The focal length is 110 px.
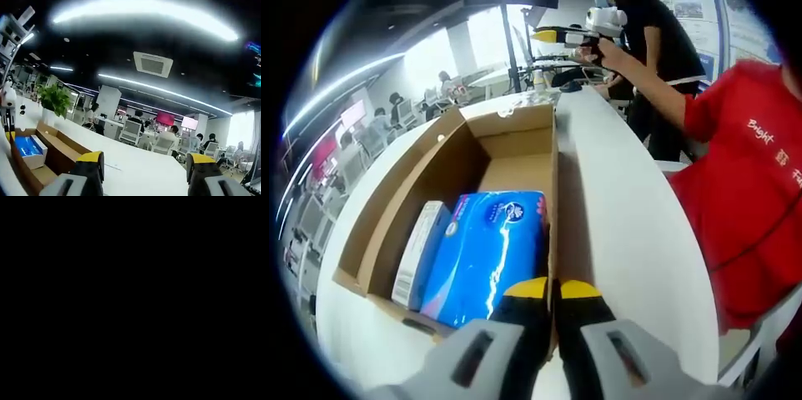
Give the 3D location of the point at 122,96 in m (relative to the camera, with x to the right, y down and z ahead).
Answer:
(-0.390, -0.083, 4.847)

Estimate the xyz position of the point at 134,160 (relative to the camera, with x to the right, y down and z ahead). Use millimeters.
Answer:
(22, 434, 638)

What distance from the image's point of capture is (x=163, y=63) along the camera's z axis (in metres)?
2.374

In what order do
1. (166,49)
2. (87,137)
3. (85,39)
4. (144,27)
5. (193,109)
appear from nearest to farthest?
(87,137), (144,27), (166,49), (85,39), (193,109)

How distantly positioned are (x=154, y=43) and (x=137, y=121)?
1.959 metres

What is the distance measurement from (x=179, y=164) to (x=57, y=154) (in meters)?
0.894

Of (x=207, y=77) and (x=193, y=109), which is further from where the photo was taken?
(x=193, y=109)

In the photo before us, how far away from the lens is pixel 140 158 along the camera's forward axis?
716 millimetres

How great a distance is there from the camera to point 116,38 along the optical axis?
2.198 meters

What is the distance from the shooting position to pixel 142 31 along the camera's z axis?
1792mm

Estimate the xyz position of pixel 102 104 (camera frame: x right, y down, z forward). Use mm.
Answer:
(-1322, 295, 4752)

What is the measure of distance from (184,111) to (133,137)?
302.9 centimetres

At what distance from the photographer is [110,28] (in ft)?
6.214

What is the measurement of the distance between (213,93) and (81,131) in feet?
12.411

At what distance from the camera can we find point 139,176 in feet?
1.342

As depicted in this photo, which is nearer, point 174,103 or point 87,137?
point 87,137

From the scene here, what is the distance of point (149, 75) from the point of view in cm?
330.1

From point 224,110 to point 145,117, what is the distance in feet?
12.639

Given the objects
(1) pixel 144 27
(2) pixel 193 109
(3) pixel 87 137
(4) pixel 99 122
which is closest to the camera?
(3) pixel 87 137

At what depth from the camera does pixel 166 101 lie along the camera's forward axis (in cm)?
448.5

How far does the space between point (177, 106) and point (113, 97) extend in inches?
117.03

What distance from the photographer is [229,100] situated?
8.393 ft
